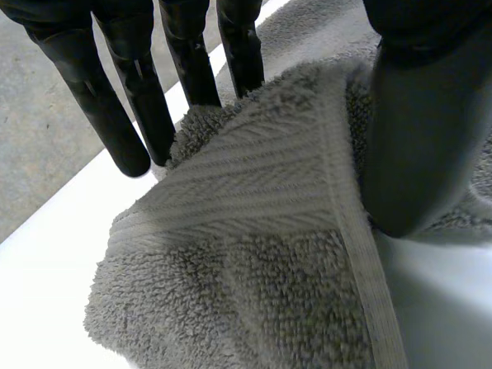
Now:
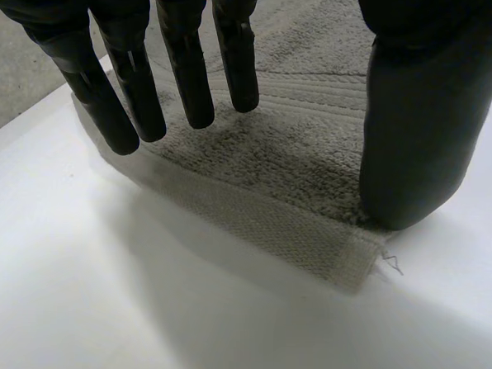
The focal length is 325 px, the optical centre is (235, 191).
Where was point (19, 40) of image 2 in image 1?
[76, 112]
